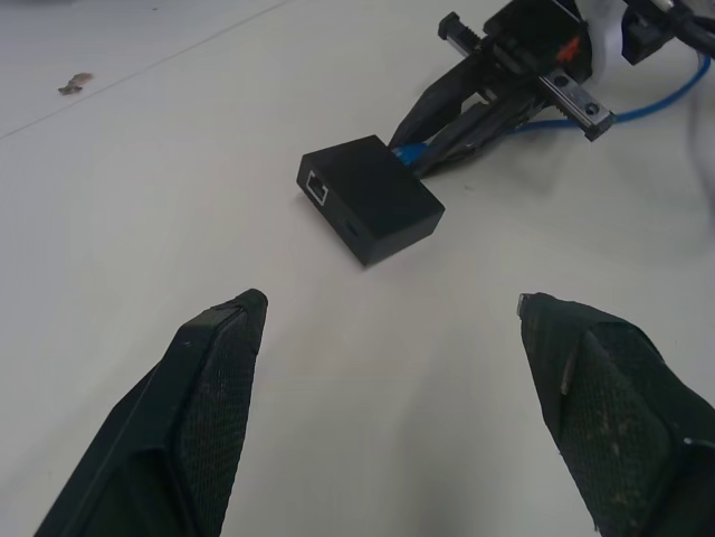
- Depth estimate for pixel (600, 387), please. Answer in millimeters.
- Somewhere near 69 mm.
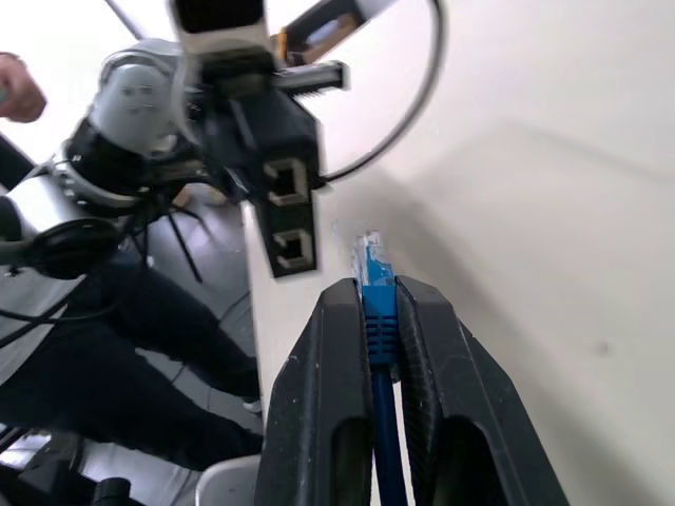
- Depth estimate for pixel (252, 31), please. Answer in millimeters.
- Somewhere near 178 mm.
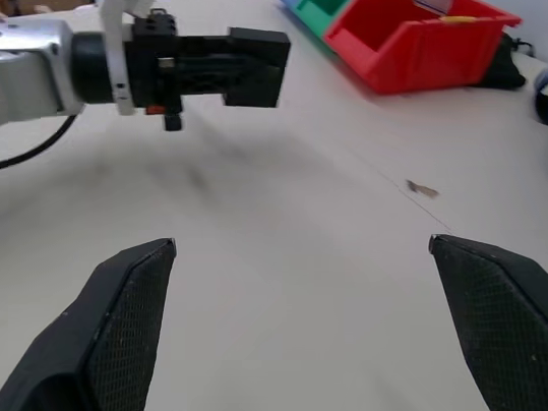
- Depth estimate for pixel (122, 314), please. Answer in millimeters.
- Somewhere near 68 mm.
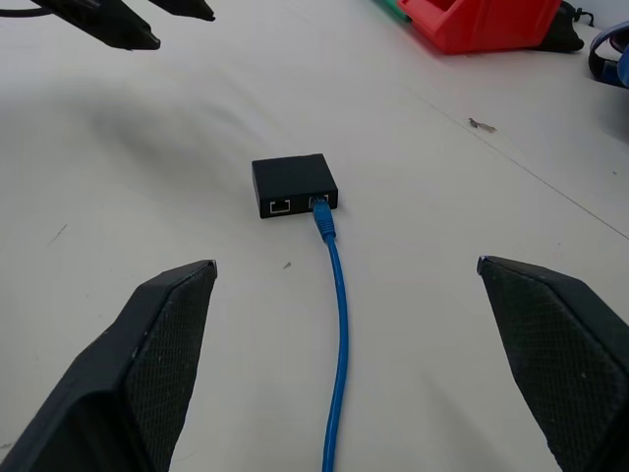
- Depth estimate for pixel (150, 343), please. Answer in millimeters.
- Somewhere near 64 mm.
